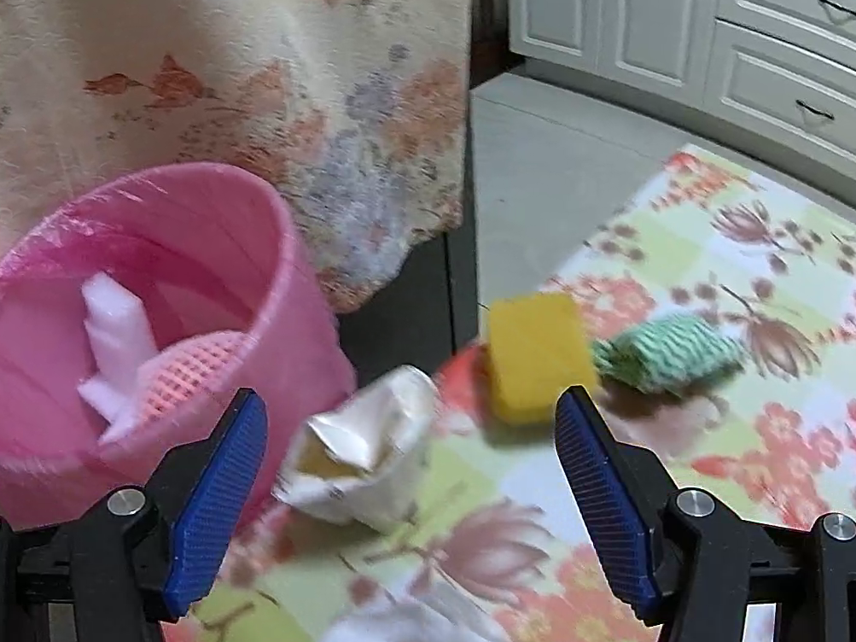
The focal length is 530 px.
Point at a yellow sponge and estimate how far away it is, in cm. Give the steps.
Pixel: (537, 341)
Endpoints: (489, 368), (588, 348)
Span in pixels = sqrt((588 - 489)**2 + (368 - 348)**2) = 101 px
Actual span ~ 5.0 cm
Depth = focal length * actual span / span in pixels = 530 * 5.0 / 101 = 26.2 cm
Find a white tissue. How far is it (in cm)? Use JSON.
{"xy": [357, 460], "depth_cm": 19.1}
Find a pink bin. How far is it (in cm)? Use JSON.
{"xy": [200, 241], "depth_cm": 37.3}
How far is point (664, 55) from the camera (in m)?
1.438
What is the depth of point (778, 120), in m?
1.253
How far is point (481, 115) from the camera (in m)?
1.739
